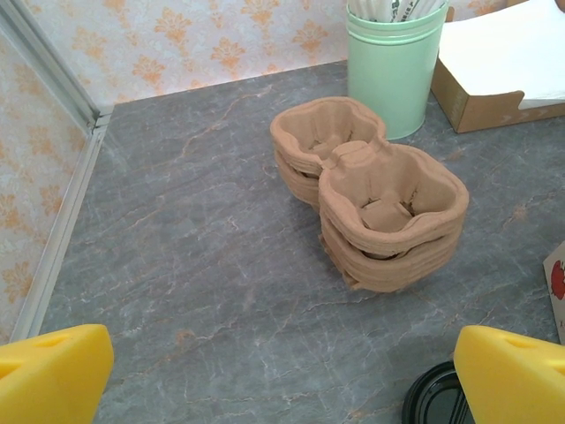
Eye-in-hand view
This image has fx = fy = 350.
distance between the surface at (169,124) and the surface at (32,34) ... 9.5 inches
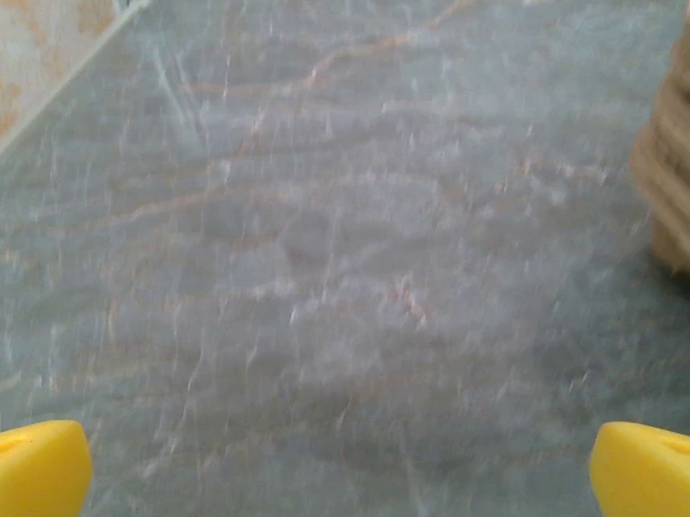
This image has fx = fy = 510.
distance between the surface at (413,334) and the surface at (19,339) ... 6.0 inches
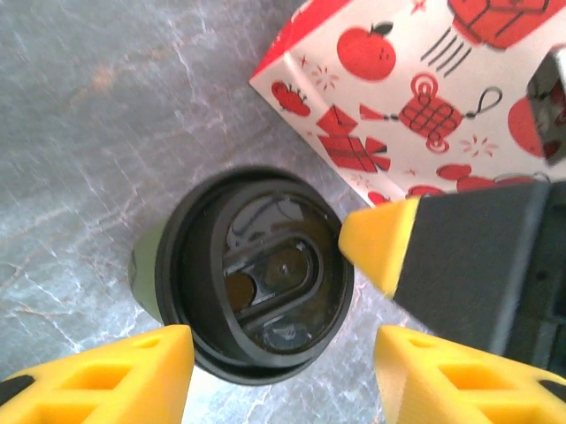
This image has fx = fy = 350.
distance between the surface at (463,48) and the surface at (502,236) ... 5.1 inches
